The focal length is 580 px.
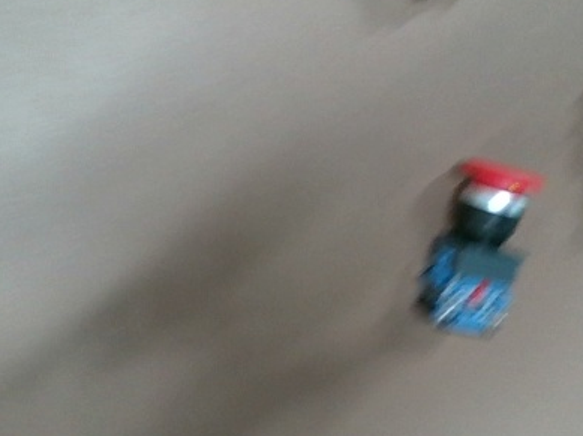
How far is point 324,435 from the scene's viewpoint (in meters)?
0.286

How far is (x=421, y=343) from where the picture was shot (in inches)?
11.54

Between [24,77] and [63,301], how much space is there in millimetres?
90

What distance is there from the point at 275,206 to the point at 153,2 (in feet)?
0.316

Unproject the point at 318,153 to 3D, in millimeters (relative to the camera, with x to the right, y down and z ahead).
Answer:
(12, -29, 263)

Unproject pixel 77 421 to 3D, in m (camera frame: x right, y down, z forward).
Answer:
(-0.094, 0.089, 0.252)

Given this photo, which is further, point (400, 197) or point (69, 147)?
point (400, 197)

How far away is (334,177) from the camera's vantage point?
267 millimetres

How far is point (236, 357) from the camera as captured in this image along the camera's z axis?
0.877 ft

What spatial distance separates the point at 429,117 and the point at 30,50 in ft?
0.564

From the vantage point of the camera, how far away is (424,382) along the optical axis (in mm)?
297

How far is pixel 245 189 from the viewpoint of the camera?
25.6 cm

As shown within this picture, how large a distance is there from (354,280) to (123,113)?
0.128m

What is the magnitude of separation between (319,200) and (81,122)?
0.346ft

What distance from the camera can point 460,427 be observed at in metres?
0.307

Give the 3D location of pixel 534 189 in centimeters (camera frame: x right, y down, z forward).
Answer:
(12.6, -1.5, 29.7)

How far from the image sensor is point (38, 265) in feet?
0.784

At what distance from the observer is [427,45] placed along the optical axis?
0.269 meters

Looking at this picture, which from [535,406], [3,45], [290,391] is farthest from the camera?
[535,406]

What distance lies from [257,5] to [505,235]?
0.150 m

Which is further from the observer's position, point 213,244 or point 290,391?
point 290,391

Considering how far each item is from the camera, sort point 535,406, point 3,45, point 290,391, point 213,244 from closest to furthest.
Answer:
point 3,45 → point 213,244 → point 290,391 → point 535,406

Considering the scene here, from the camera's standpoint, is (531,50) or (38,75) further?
(531,50)
